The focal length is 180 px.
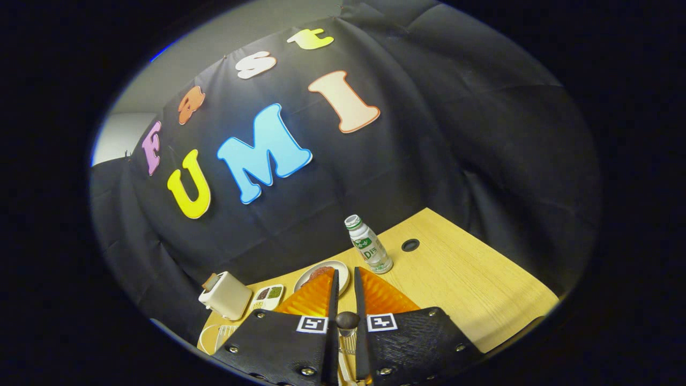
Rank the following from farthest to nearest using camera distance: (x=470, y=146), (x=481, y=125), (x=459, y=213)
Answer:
1. (x=459, y=213)
2. (x=470, y=146)
3. (x=481, y=125)

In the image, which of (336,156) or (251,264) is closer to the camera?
(336,156)

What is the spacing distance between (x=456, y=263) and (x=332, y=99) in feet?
2.153

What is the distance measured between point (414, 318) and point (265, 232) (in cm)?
66.6

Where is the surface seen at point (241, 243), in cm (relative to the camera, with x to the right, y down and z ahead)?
(-44.7, 21.1, 62.5)

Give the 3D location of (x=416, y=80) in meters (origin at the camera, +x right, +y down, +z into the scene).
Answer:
(0.247, -0.496, 0.455)

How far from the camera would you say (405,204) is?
2.060ft

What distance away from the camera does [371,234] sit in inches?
14.57

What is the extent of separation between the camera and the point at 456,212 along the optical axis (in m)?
0.638

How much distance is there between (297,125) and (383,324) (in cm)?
62.2

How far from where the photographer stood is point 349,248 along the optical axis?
2.131 feet

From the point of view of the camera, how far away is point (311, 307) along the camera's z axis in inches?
3.28

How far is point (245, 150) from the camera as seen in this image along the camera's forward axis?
543mm

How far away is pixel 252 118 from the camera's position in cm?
51.2

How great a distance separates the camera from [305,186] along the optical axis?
58.9 centimetres

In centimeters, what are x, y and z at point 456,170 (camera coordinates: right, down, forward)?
(42.5, -13.4, 58.3)

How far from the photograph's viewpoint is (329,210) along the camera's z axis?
614mm

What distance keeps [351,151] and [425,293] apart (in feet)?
1.671

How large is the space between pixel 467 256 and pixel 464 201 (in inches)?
15.48

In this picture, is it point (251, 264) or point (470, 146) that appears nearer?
point (470, 146)

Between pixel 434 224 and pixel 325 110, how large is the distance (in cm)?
55.2

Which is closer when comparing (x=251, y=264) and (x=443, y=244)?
(x=443, y=244)

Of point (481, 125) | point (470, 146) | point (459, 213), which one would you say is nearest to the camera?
point (481, 125)
